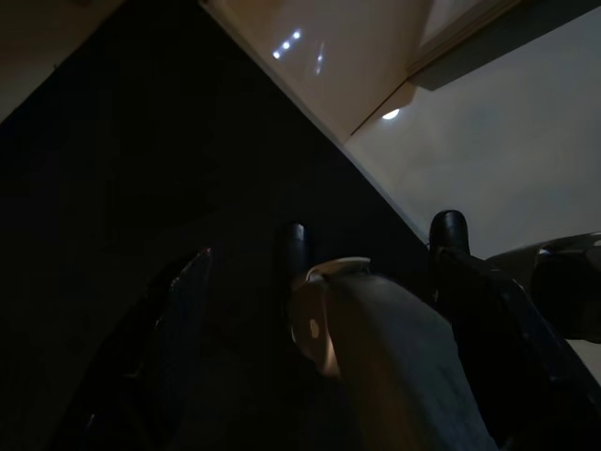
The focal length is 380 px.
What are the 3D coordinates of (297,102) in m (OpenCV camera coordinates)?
(-0.009, -0.186, 0.570)

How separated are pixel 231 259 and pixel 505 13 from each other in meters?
0.46

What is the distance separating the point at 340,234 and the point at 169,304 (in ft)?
1.74

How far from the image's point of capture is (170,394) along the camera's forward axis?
77 mm

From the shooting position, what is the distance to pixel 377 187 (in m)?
0.59

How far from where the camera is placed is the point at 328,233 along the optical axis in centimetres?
59.9

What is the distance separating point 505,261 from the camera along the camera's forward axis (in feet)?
1.42

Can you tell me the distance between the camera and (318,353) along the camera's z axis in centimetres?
25.8

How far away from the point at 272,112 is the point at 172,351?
1.721 ft

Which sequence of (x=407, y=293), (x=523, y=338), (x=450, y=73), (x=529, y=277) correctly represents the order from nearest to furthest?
(x=523, y=338), (x=407, y=293), (x=529, y=277), (x=450, y=73)

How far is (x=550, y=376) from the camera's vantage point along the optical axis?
64 millimetres

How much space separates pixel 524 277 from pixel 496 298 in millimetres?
340

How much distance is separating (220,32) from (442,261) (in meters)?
0.56

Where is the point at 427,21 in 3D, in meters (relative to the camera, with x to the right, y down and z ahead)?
(0.181, -0.297, 0.543)

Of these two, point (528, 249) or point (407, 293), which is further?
point (528, 249)

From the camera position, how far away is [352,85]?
1.856ft

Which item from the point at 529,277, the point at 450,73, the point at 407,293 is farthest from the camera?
the point at 450,73

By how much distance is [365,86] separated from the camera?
22.33 inches

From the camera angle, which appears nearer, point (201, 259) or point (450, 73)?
point (201, 259)

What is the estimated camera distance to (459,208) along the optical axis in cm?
62.6

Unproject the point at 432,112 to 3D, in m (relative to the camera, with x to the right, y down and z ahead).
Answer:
(0.201, -0.176, 0.582)

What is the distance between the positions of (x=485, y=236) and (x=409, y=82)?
288 millimetres

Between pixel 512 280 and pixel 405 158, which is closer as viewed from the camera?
pixel 512 280
